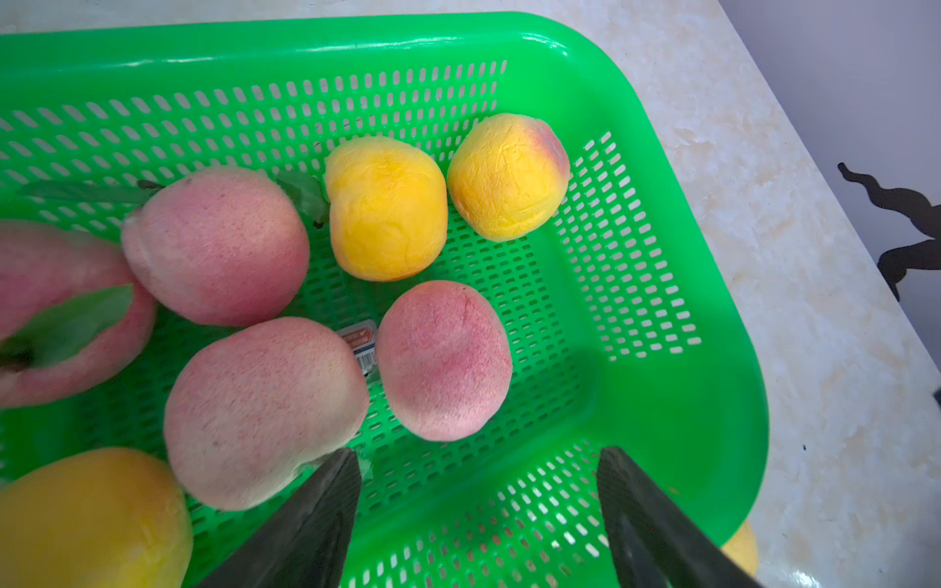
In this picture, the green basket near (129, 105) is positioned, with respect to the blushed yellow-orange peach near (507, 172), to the left.
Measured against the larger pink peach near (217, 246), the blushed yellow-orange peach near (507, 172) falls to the right in the image.
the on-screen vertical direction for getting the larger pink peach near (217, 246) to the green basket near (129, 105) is up
